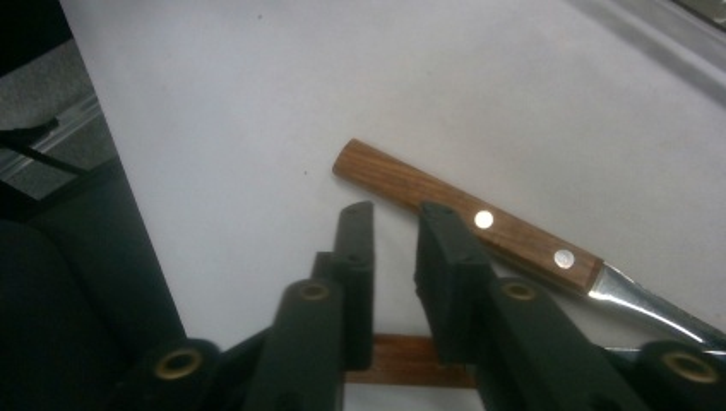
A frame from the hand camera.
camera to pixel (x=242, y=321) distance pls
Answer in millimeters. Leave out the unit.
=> 143
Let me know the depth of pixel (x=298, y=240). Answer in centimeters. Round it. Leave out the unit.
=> 15
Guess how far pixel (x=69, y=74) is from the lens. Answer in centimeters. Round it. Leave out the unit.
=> 125
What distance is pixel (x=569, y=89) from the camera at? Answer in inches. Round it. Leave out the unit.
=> 6
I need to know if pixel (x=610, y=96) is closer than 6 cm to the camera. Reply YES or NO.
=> NO
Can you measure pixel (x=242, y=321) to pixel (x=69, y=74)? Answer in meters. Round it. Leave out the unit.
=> 1.53
